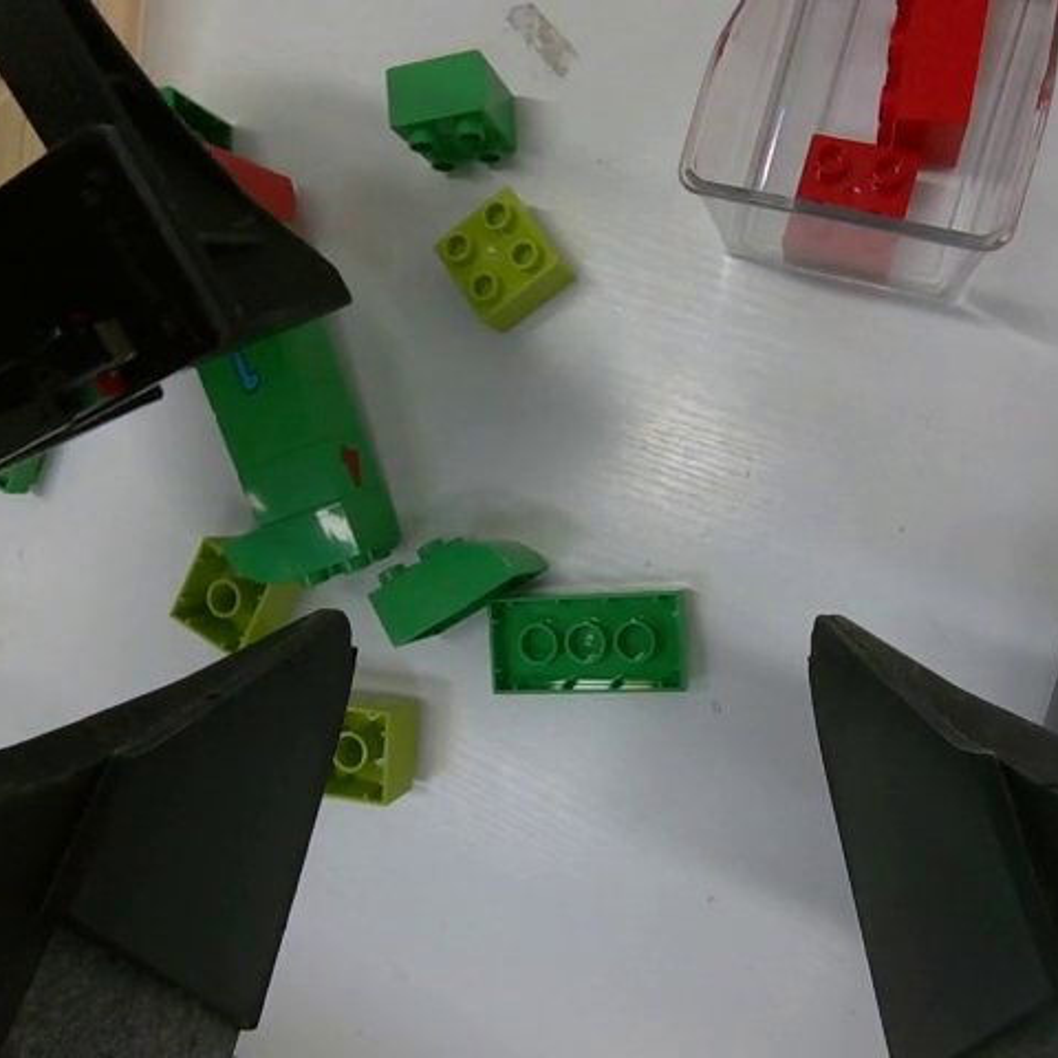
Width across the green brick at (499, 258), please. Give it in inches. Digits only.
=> 1.2
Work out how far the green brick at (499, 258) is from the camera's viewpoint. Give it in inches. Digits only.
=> 10.8
